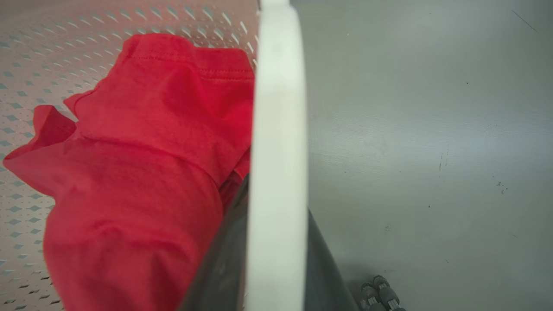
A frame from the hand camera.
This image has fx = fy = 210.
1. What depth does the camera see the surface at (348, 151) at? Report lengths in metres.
0.326
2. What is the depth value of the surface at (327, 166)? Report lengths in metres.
0.335
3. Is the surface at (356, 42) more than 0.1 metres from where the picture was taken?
Yes.
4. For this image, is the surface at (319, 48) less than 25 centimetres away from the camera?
No.
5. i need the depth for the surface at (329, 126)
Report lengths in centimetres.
33.5
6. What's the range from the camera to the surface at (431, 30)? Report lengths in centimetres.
31.1
